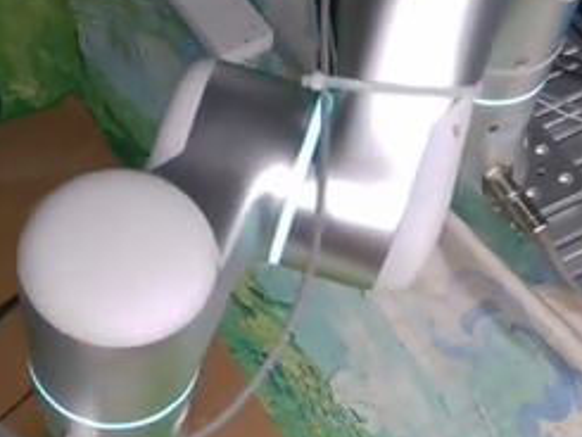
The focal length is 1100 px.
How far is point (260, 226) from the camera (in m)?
0.561
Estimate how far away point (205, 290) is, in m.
0.496
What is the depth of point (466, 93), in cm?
57.4
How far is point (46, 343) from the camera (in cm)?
53.2
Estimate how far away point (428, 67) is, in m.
0.560
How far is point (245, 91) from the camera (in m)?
0.583
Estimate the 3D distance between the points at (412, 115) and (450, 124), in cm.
2.2
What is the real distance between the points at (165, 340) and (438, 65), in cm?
20.4
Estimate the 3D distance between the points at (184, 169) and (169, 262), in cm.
4.9
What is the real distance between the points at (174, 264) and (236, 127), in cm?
12.0
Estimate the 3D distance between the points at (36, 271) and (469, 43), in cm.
25.7
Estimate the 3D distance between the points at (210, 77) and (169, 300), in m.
0.165
